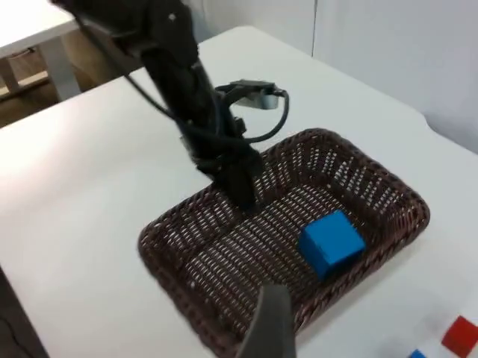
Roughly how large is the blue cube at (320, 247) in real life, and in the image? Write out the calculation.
True span ≈ 7.5 cm
Edges: (304, 259), (352, 226)
Span in pixels = √((352 − 304)² + (259 − 226)²) = 58 px
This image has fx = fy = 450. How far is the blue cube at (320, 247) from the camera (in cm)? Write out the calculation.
Depth = focal length × true span ÷ span in pixels = 450 × 7.5 ÷ 58 = 58.2 cm
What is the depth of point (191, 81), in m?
0.480
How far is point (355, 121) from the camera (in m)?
0.815
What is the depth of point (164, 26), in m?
0.446
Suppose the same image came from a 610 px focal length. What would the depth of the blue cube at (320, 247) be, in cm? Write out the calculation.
Depth = focal length × true span ÷ span in pixels = 610 × 7.5 ÷ 58 = 78.9 cm
